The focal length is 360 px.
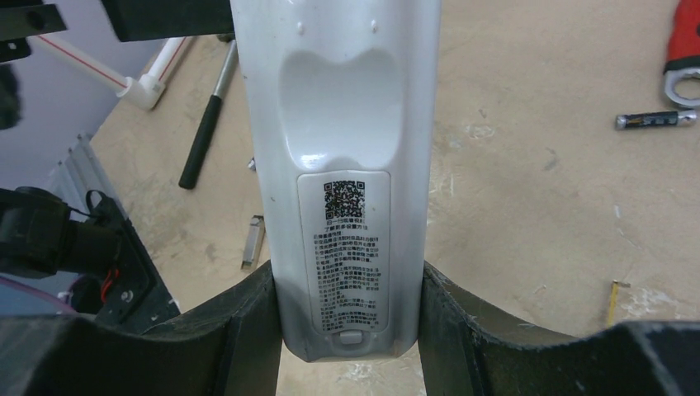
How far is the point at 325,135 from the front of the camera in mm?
88

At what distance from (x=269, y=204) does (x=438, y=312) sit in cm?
5.7

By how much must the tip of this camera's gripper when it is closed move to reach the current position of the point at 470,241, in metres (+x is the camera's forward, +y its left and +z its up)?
(0.128, -0.090, -0.003)

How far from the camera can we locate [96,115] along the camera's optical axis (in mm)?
634

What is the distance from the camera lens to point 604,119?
259 mm

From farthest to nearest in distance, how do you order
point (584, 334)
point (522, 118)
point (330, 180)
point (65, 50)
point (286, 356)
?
point (65, 50) > point (286, 356) > point (522, 118) > point (584, 334) > point (330, 180)

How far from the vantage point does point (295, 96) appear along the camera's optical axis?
0.275 feet

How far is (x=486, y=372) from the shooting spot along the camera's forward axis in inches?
2.62

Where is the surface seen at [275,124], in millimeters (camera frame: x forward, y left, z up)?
(87, 20, 19)

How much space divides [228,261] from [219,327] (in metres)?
0.33

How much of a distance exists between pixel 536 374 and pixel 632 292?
0.23 m

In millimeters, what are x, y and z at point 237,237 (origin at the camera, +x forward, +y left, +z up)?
(387, 129, -37)

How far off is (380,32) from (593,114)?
10.02 inches

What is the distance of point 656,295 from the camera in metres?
0.22

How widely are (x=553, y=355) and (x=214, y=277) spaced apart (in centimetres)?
38.8

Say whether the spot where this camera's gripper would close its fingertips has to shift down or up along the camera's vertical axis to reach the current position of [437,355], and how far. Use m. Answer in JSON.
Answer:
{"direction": "down", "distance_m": 0.019}

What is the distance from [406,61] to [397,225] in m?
0.04

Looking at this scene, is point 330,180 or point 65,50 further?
point 65,50

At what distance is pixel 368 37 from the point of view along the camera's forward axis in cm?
7.8

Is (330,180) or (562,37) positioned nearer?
(330,180)

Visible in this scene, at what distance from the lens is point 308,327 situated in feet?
0.37

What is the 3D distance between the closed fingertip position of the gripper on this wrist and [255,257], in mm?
237

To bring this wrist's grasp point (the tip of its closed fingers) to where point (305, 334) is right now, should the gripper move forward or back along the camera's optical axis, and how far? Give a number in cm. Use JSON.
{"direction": "back", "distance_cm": 3.3}

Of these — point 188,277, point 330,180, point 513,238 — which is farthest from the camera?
point 188,277

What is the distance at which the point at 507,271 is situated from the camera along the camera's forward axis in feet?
0.84

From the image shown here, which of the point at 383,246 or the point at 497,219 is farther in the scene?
the point at 497,219

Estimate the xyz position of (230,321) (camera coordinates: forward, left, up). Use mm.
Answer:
(79, 28, -26)
